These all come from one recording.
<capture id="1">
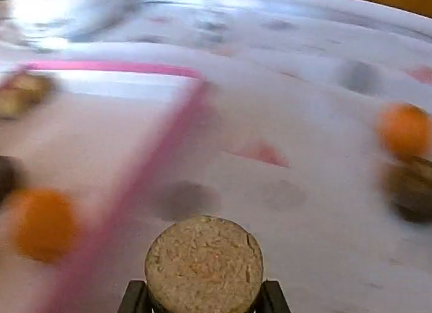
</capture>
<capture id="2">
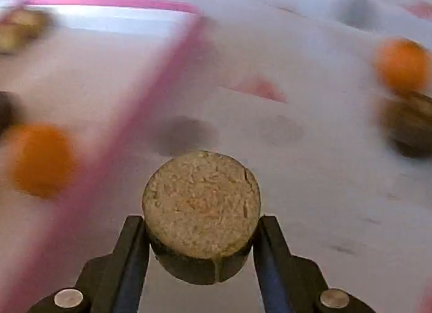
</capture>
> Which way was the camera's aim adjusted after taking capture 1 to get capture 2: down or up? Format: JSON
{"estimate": "down"}
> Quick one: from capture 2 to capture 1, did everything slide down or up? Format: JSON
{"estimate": "down"}
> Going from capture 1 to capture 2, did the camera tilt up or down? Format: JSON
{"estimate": "down"}
